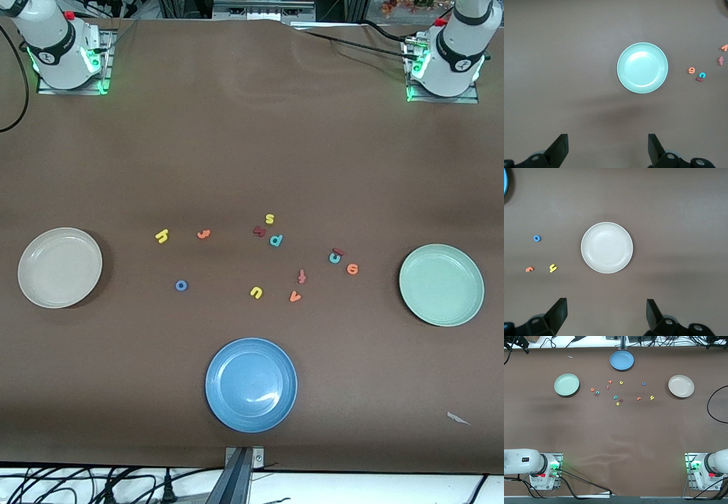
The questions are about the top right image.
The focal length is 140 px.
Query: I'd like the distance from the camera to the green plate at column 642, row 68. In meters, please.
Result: 0.546 meters
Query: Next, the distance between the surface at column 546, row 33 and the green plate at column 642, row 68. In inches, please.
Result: 15.9 inches
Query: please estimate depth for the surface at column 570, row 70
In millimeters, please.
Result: 554 millimeters
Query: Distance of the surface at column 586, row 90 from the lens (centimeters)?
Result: 56.5 centimeters
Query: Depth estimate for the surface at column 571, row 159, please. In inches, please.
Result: 24.0 inches
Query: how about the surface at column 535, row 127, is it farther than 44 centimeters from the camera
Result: yep
